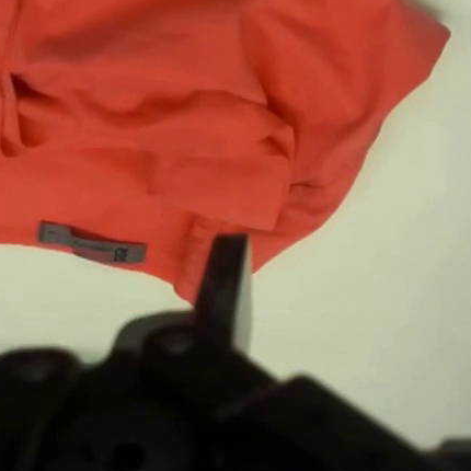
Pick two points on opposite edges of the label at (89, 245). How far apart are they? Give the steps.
Actual span ~ 6.8 cm
Edge pixels: (38, 233), (144, 259)
Span in the image = sqrt((144 - 38)**2 + (259 - 233)**2) = 109 px
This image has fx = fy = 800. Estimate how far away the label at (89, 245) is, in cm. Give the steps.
Distance = focal length * actual span / span in the image = 800 * 6.8 / 109 = 49.9 cm
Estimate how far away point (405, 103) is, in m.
0.478
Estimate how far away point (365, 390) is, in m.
0.561
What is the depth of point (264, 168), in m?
0.444
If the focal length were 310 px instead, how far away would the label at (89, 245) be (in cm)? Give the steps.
Distance = focal length * actual span / span in the image = 310 * 6.8 / 109 = 19.3 cm
